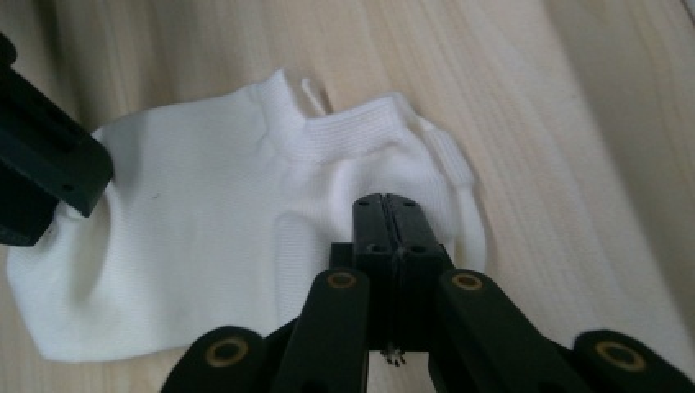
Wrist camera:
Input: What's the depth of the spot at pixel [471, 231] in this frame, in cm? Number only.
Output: 11.0
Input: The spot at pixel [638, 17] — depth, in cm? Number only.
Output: 11.2
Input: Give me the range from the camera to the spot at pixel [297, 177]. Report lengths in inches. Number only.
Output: 4.4
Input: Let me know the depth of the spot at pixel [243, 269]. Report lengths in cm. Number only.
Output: 11.9
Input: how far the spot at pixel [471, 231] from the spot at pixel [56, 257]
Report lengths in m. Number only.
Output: 0.134
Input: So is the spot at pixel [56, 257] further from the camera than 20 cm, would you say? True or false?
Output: False.
